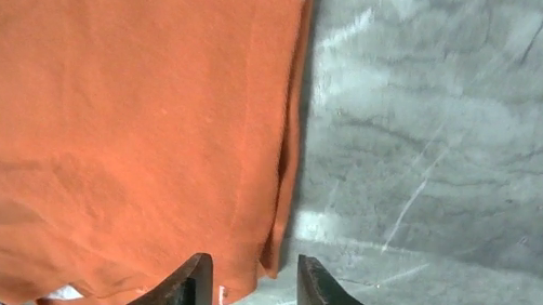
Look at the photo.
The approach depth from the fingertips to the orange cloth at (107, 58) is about 6 centimeters.
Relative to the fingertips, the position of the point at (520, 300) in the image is lower.
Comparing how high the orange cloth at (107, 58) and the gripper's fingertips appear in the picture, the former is higher.
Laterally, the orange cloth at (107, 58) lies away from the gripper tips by 5 centimeters to the left.
